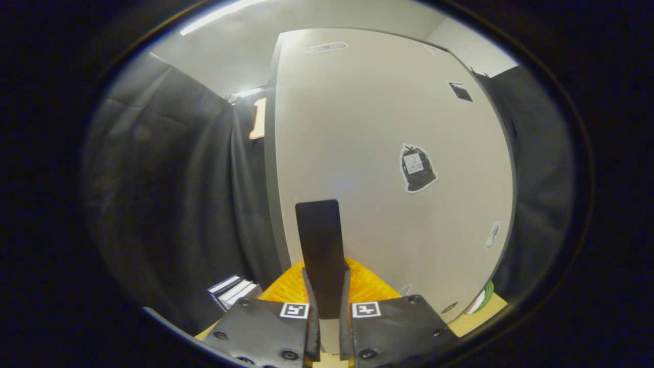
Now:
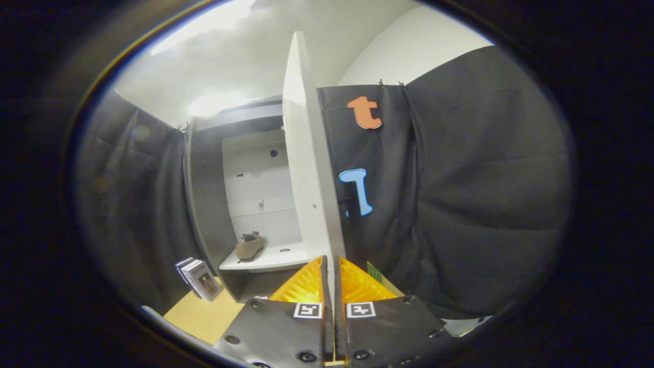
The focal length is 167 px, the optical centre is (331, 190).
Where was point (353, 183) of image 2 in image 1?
hidden
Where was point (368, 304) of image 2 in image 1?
on the gripper
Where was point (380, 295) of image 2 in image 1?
on the gripper
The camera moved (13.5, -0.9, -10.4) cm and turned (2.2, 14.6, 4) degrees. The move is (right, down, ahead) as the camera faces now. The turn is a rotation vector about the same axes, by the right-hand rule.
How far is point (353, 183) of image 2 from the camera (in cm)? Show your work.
Match in image 1: hidden, so can't triangulate
Depth ≈ 96.7 cm
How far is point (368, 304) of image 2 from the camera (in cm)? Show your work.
Match in image 1: it moves with the camera, so can't triangulate
Depth ≈ 6.0 cm
